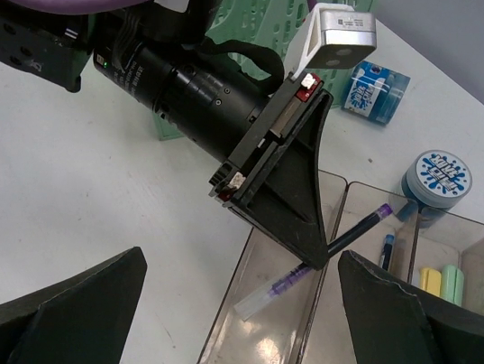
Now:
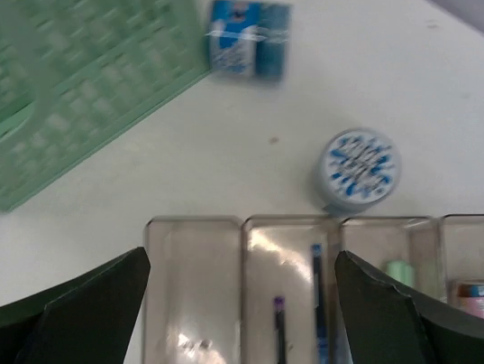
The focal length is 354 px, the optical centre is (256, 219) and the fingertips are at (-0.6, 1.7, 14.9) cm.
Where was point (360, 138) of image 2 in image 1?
[445, 158]
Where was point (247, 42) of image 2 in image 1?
[374, 88]
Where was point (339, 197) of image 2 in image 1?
[425, 186]
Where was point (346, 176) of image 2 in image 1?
[432, 176]
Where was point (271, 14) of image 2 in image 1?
[395, 78]
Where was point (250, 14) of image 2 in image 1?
[382, 72]
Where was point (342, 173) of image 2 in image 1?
[429, 173]
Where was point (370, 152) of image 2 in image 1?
[451, 168]
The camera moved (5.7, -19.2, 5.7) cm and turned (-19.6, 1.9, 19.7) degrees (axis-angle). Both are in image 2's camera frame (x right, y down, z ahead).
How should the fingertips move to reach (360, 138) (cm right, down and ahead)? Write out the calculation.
In image 1: (445, 158)
Lens distortion: small
Corrected for the turn = (445, 158) rotated by (19.6, -1.9, -19.7) degrees = (401, -47)
Disparity in y = -47 − 138 = -185 px
Pixels from centre = -47 − 219 = -266 px
Depth = (focal length × move down − pixels from centre × move ahead) / disparity = (354 × (-19.2) − (-266) × 5.7) / (-185) = (-6796.8 − (-1516.2)) / (-185) = -5280.6 / (-185) = 28.5 cm
Right of the camera = (x − centre x) × depth / focal length = (360 − 256) × 28.5 / 354 = 8.4 cm
Down from the camera = (y − centre y) × depth / focal length = (138 − 219) × 28.5 / 354 = -6.5 cm
Offset = (right, down, depth) − fingertips = (8.4, -6.5, 28.5) − (-0.6, 1.7, 14.9) = (9.0, -8.2, 13.6) cm
Between the fingers? no
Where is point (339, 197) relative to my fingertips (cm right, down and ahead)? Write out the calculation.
In image 1: (425, 186)
Lens distortion: small
Corrected for the turn = (425, 186) rotated by (19.6, -1.9, -19.7) degrees = (386, -4)
Disparity in y = -4 − 197 = -201 px
Pixels from centre = -4 − 219 = -223 px
Depth = (focal length × move down − pixels from centre × move ahead) / disparity = (354 × (-19.2) − (-223) × 5.7) / (-201) = (-6796.8 − (-1271.1)) / (-201) = -5525.7 / (-201) = 27.5 cm
Right of the camera = (x − centre x) × depth / focal length = (339 − 256) × 27.5 / 354 = 6.4 cm
Down from the camera = (y − centre y) × depth / focal length = (197 − 219) × 27.5 / 354 = -1.7 cm
Offset = (right, down, depth) − fingertips = (6.4, -1.7, 27.5) − (-0.6, 1.7, 14.9) = (7.0, -3.4, 12.6) cm
Between the fingers? no
